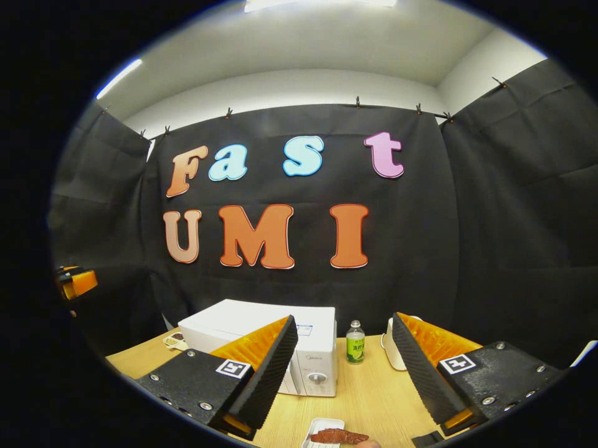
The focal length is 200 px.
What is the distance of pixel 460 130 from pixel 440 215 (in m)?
0.611

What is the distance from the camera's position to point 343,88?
1130 millimetres

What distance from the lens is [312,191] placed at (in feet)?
2.783

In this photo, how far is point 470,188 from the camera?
677 millimetres

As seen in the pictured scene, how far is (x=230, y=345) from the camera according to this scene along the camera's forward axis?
0.098 m

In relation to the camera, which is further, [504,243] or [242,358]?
[504,243]

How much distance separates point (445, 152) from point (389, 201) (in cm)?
51.5

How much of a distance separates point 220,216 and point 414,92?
1810 mm

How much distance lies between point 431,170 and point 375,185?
0.336 metres

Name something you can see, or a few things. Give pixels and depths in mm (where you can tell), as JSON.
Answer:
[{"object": "microwave", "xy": [263, 319], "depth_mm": 527}, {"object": "green bottle", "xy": [355, 343], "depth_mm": 501}, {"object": "small white plate", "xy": [318, 425]}]

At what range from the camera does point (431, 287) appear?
0.716 meters

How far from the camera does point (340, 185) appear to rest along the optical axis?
0.835 m

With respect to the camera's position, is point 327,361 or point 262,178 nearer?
point 327,361

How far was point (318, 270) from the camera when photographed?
80.6cm

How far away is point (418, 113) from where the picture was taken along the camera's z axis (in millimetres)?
867

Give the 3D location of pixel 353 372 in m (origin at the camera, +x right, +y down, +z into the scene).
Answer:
(0.141, 0.545, 0.454)

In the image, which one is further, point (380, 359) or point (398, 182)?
point (398, 182)

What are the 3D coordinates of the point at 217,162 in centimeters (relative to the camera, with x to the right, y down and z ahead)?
(-44.3, -36.3, 94.6)
